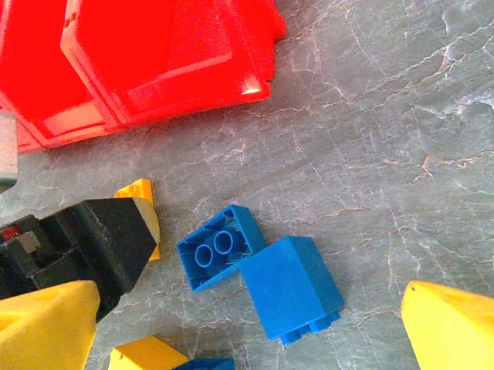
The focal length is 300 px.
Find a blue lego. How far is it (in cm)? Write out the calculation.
Location: (296, 296)
Edges: (269, 246), (312, 331)
Apparent size = √((312 − 269)² + (331 − 246)²) = 95 px
True size ≈ 4.2 cm
Distance = focal length × true size / apparent size = 300 × 4.2 / 95 = 13.3 cm
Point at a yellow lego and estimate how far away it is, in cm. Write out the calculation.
Location: (147, 354)
Edges: (111, 353), (180, 353)
Apparent size = 180 − 111 = 69 px
True size ≈ 4.3 cm
Distance = focal length × true size / apparent size = 300 × 4.3 / 69 = 18.7 cm
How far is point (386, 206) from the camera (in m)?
0.151
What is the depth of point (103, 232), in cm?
17.0
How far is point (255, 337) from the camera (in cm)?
17.5
